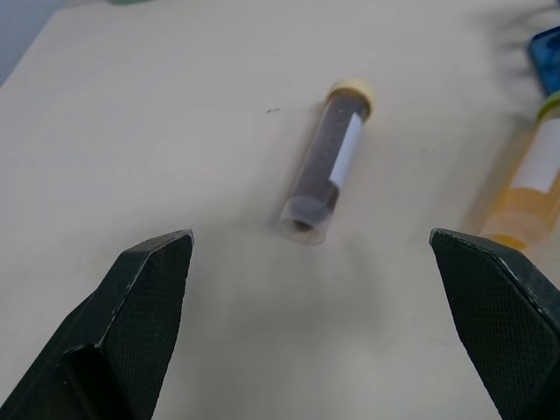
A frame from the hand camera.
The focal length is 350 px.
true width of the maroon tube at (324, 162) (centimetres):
3
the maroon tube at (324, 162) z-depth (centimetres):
20
